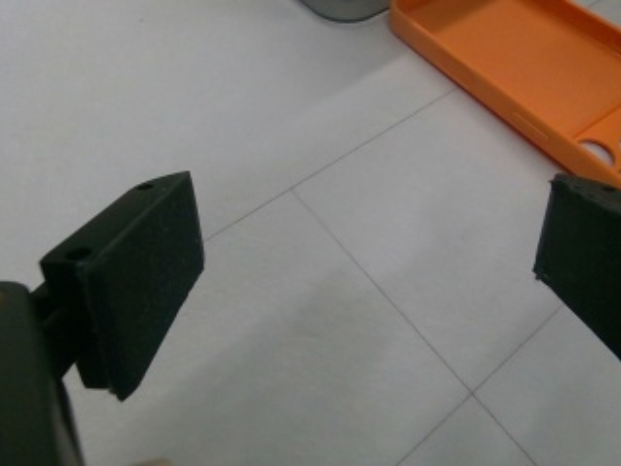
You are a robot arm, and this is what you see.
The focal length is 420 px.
closest to cam between the orange phone case located at 579,92 and the point at 295,364?
a: the point at 295,364
b: the orange phone case located at 579,92
-> a
Can you tell me which is farther away, the point at 478,45 or the point at 528,218?
a: the point at 478,45
b: the point at 528,218
-> a
How far is the point at 398,33 from where the picture was taken?
a: 29.4 cm
b: 19.9 cm
-> b
If I drew a straight line from the orange phone case located at 579,92 to the point at 528,218, how long would it be?
a: 1.7 cm
b: 7.3 cm
c: 3.5 cm
-> b
Can you tell how far the point at 422,45 is from the camera?
a: 19.0 cm
b: 202.2 cm
c: 41.8 cm
d: 91.9 cm
-> a
